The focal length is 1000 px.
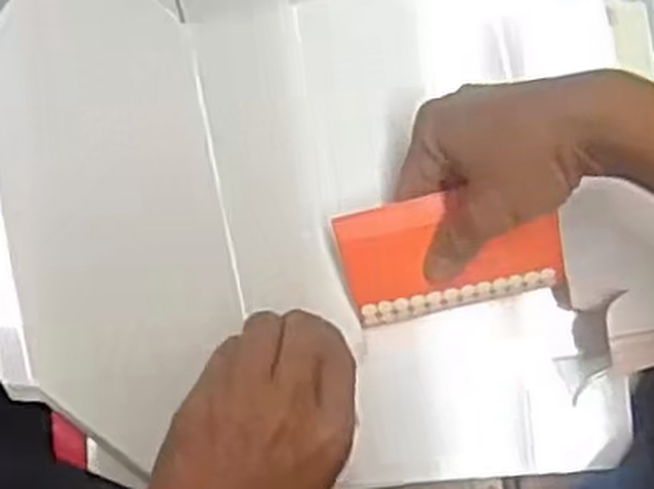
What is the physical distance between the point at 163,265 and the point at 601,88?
0.240 meters

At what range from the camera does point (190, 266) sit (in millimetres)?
522

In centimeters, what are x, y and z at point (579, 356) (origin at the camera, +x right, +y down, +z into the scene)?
(13.5, 6.0, 53.1)

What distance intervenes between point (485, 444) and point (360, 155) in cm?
17.0

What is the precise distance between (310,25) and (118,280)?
0.169 meters

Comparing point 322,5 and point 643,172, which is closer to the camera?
point 643,172

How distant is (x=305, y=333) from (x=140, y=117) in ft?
0.481

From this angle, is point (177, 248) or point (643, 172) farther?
point (177, 248)

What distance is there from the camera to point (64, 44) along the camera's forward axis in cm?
51.7

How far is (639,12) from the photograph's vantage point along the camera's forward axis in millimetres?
548

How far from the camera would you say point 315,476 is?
1.426ft

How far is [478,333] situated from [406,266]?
6.0cm

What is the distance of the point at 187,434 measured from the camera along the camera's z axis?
1.457 feet

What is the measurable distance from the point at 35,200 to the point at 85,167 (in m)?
0.030

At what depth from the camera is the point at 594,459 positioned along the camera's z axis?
537 mm

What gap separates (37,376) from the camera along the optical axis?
0.498 metres

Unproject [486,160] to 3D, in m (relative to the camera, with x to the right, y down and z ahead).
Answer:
(0.071, -0.037, 0.442)

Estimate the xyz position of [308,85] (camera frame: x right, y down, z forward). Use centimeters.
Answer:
(-1.0, -8.6, 53.7)

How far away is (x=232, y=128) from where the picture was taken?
1.745 feet

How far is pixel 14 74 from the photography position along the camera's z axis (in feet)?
1.669
